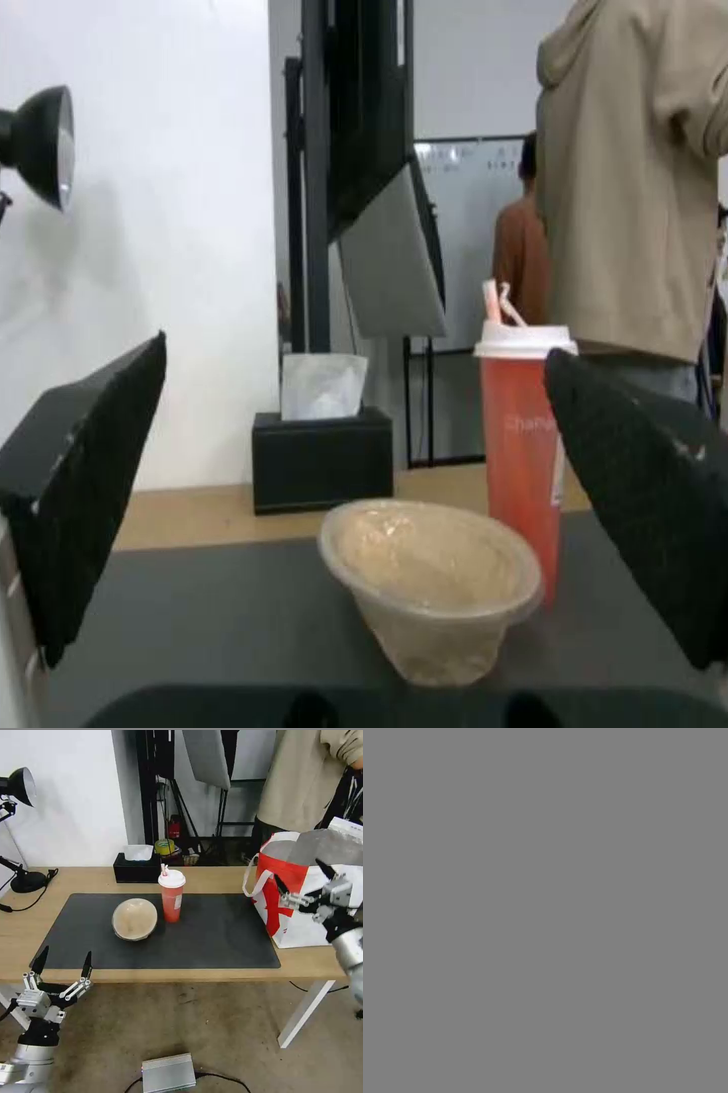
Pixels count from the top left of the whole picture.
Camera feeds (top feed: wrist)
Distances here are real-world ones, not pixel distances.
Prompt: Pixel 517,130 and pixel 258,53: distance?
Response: They're about 2.42 meters apart.

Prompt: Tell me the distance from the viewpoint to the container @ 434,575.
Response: I'd say 0.44 meters.

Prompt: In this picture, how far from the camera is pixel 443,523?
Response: It's roughly 0.46 meters from the lens.

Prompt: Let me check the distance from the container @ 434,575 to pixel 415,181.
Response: Approximately 1.45 meters.

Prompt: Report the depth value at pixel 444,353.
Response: Looks like 2.73 meters.

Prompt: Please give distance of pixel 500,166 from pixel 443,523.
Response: It's about 2.56 meters.

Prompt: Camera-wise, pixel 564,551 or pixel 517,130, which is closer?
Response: Pixel 564,551, it seems.

